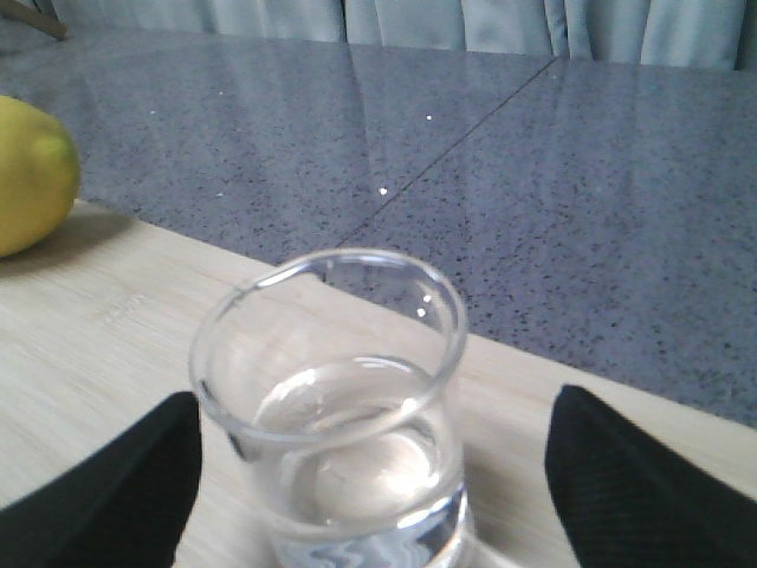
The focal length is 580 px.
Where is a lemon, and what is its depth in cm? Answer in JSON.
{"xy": [40, 174], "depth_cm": 22.6}
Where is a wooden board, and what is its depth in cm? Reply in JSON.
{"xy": [103, 304], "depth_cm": 21.5}
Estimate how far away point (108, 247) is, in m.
0.247
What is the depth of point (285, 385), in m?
0.131
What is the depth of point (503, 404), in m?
0.157
